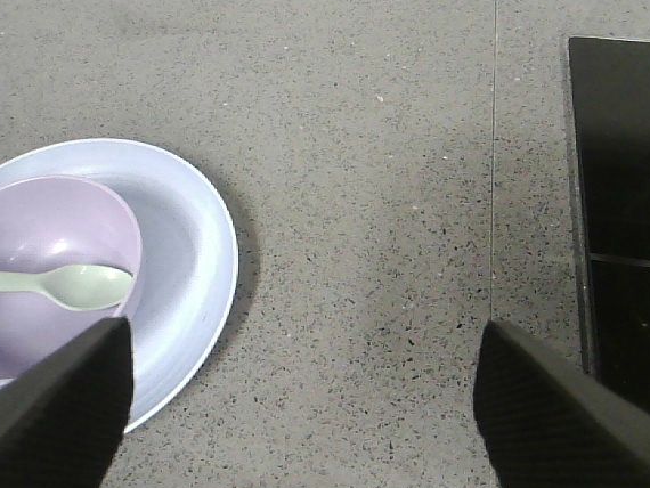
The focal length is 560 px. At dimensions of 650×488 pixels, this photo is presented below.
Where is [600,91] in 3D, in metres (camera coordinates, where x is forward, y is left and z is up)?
(0.461, -0.223, 0.124)

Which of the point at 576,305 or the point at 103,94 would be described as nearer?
the point at 576,305

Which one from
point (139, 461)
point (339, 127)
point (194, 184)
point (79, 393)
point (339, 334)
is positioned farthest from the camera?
point (339, 127)

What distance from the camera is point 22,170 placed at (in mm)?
415

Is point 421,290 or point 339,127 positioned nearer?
point 421,290

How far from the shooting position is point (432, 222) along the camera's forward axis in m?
0.407

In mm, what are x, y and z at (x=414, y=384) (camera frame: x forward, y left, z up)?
(349, -55, -86)

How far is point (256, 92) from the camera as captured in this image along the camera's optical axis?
479 millimetres

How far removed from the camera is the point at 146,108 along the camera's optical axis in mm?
474

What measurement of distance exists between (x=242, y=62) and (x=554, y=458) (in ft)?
1.529

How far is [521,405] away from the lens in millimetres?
103

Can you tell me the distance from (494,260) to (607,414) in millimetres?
315

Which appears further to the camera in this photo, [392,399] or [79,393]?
[392,399]

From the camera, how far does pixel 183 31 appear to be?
523 millimetres

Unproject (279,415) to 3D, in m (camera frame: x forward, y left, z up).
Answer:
(0.343, 0.027, -0.103)

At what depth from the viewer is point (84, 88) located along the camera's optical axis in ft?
1.609

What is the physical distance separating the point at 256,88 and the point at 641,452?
1.477ft

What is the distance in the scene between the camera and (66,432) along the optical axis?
0.090 metres

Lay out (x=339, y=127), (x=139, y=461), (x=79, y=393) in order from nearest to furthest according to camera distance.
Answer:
(x=79, y=393), (x=139, y=461), (x=339, y=127)

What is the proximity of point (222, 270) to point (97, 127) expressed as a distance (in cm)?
19.5

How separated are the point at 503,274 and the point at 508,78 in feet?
0.618

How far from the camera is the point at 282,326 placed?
0.371 meters

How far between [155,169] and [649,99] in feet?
1.283
